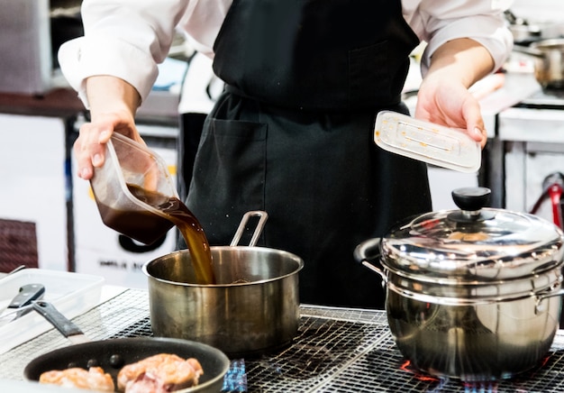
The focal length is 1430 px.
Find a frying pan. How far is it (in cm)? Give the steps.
Position in the image: (122, 353)
Edges: (27, 364), (229, 364)
Apparent span = 229 - 27 = 202 px
Real span ≈ 24.8 cm
Distance = focal length * real span / apparent span = 1430 * 24.8 / 202 = 175.6 cm
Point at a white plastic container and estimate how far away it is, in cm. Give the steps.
Position in the image: (427, 141)
Edges: (376, 125), (481, 159)
Apparent span = sqrt((481 - 376)^2 + (159 - 125)^2) = 110 px
Real span ≈ 15.2 cm
Distance = focal length * real span / apparent span = 1430 * 15.2 / 110 = 197.6 cm
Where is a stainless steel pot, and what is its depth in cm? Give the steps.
Position in the image: (231, 300)
Edges: (150, 300), (297, 295)
Apparent span = sqrt((297 - 150)^2 + (300 - 295)^2) = 147 px
Real span ≈ 18.7 cm
Distance = focal length * real span / apparent span = 1430 * 18.7 / 147 = 181.9 cm
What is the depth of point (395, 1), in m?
2.256
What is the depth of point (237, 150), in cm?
230.7
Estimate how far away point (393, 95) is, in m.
2.306
